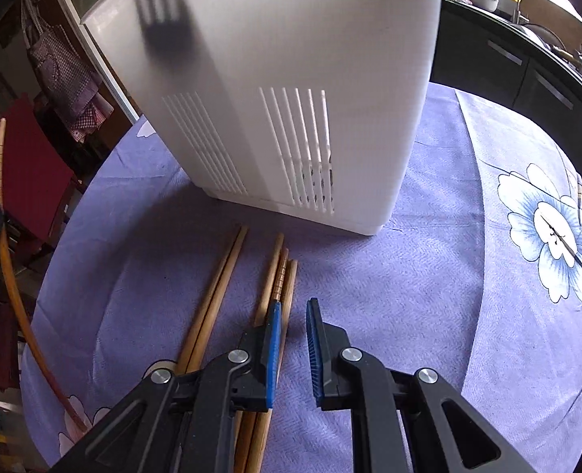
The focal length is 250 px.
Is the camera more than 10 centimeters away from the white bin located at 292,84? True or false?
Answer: False.
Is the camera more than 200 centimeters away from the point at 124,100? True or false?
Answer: False.
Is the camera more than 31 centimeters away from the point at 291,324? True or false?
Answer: False.
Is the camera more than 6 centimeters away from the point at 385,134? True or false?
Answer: True.
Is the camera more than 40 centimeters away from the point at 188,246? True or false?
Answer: False.
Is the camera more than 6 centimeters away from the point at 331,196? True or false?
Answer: True.
